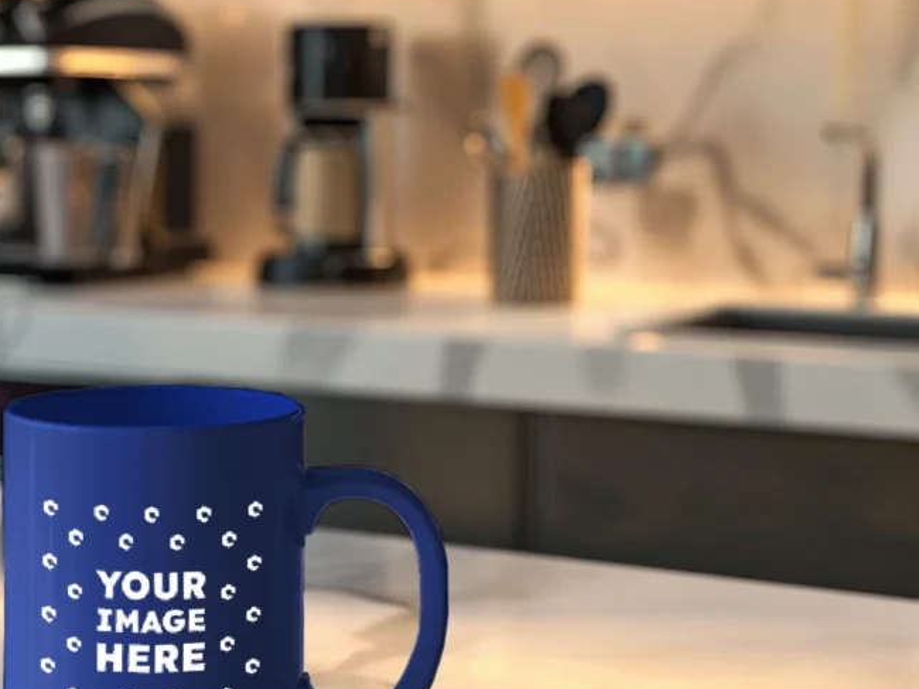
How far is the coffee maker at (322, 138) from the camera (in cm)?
254.3
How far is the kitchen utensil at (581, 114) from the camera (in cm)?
236.3
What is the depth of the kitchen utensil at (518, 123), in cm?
241.4
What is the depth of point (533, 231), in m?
2.309
